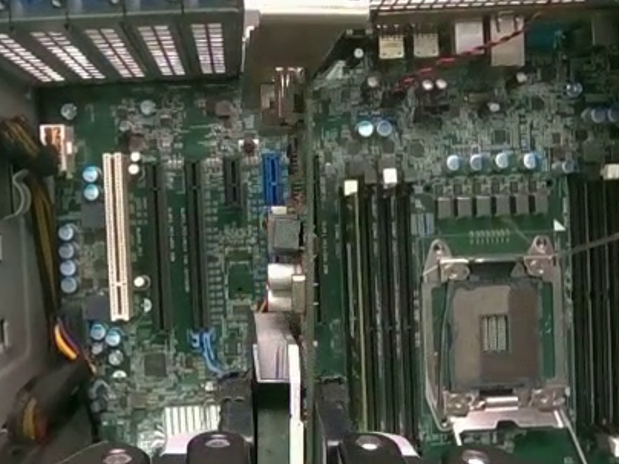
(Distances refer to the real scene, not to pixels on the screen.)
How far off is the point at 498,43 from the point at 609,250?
0.460ft

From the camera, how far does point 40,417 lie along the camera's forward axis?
24.2cm

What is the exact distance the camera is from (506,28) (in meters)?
0.302

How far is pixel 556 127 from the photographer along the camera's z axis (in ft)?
1.108

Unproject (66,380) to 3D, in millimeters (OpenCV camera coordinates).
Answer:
(-105, 65, 253)

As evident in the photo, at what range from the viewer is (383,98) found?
325 mm

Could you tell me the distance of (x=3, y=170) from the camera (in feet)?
0.851

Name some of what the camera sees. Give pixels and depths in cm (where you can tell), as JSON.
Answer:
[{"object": "gpu", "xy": [281, 452]}, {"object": "bare processor socket", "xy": [495, 334], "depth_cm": 33.6}]

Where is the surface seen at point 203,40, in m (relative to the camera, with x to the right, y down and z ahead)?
(-0.044, -0.079, 0.244)

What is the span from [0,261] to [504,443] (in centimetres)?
27.5

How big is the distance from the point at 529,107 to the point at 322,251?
13.6cm

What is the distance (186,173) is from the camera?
308 millimetres

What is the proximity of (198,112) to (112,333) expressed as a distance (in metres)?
0.124

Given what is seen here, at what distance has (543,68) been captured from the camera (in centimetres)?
33.6

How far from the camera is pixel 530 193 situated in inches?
13.22

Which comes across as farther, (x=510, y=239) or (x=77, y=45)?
(x=510, y=239)

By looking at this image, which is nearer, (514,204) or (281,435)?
(281,435)

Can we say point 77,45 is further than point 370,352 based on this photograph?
No
